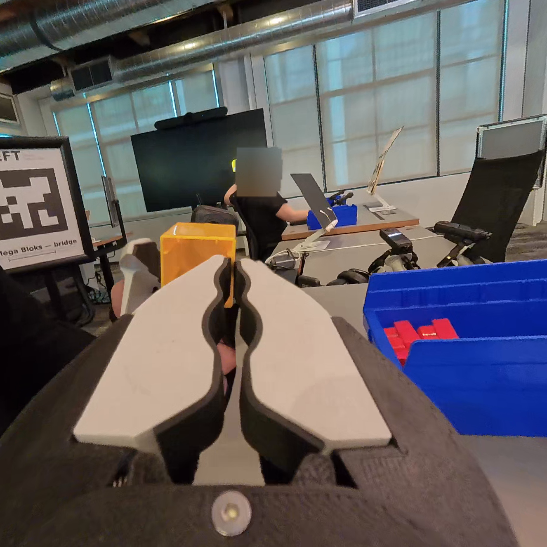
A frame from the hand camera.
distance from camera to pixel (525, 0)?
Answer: 439.6 cm
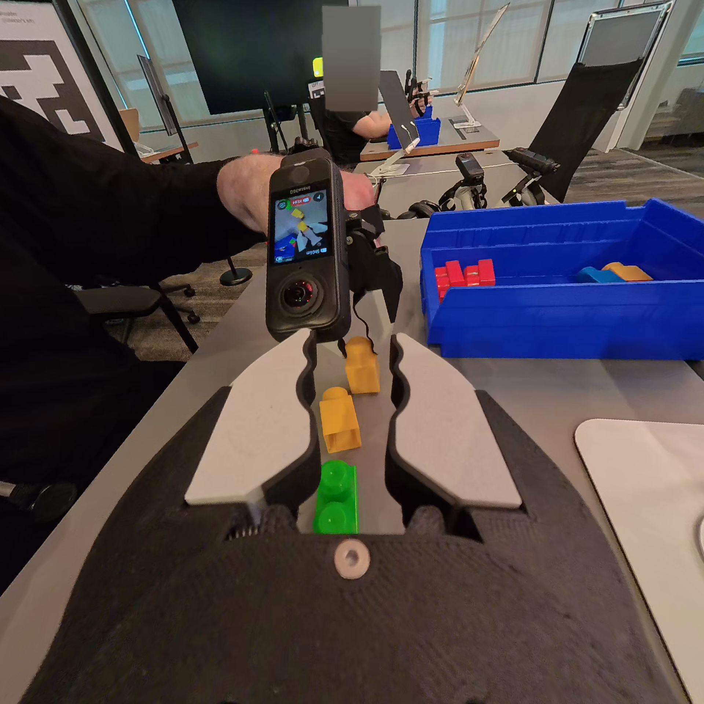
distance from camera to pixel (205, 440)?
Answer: 7.6 cm
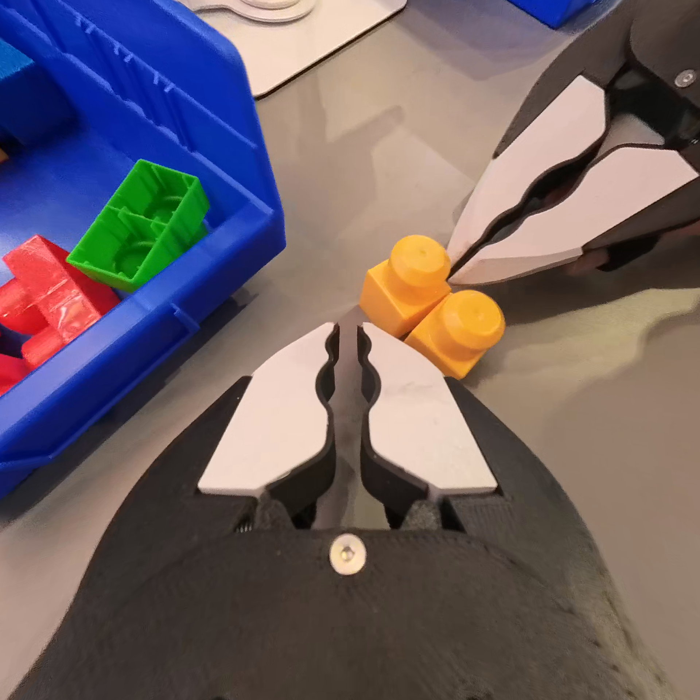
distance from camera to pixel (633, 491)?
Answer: 16.1 cm
